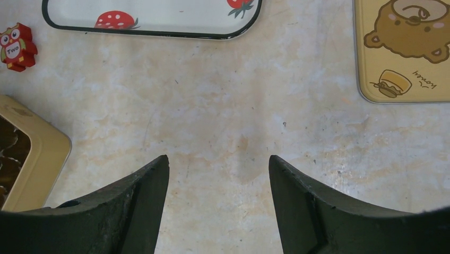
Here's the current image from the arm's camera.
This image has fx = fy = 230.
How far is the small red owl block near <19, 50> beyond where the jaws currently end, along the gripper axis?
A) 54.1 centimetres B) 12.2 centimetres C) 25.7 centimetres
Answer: C)
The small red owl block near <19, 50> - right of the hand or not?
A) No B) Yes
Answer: A)
